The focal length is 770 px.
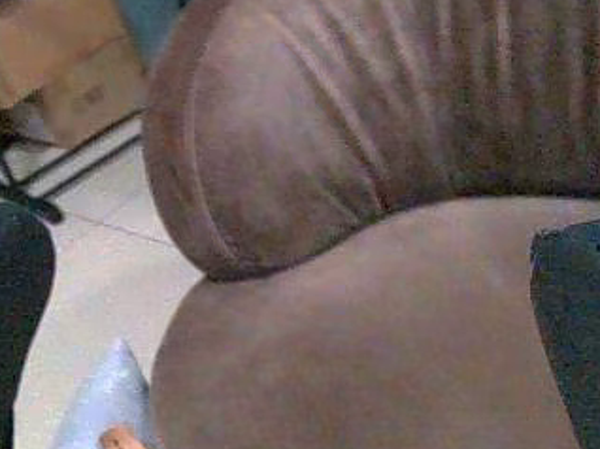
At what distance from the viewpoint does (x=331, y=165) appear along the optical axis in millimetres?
860

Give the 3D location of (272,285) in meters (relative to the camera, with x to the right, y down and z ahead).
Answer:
(-0.030, 0.066, 0.840)

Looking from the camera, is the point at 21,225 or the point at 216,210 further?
the point at 216,210

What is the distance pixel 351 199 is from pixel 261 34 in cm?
21.3

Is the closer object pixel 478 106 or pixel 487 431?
pixel 487 431

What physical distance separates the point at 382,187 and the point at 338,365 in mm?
272

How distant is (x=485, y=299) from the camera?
731 mm

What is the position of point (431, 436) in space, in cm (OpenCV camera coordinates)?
(10.0, 16.3, 60.9)

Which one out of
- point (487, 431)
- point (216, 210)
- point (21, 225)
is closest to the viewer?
point (21, 225)

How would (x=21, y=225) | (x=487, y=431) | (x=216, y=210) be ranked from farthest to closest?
(x=216, y=210) → (x=487, y=431) → (x=21, y=225)

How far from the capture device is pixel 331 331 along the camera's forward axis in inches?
28.89

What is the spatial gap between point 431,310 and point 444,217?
0.576 feet

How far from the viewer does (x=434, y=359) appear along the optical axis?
0.673m

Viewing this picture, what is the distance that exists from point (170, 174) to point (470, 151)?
0.336 metres

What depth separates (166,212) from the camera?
0.838m

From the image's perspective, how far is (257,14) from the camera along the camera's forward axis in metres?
0.812

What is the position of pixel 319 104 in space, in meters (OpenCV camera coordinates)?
(0.021, -0.129, 0.836)

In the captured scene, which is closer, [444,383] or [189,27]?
[444,383]

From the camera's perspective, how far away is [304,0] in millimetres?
825

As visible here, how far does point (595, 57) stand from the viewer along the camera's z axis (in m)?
0.788

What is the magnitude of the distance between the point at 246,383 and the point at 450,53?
41.3 cm

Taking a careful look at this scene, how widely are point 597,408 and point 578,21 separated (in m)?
0.768

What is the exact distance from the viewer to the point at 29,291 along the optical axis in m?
0.094
